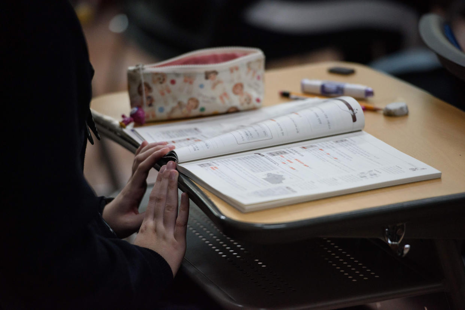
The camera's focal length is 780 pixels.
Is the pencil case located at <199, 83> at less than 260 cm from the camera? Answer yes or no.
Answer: Yes.
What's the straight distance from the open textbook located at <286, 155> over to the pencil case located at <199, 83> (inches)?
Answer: 9.0 in or so.
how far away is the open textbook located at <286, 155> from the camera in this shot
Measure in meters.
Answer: That's 0.921 m.
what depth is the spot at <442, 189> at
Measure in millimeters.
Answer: The depth is 835 mm.
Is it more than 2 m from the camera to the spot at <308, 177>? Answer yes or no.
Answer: No.
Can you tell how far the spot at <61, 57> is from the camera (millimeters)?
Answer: It's roughly 762 mm from the lens.
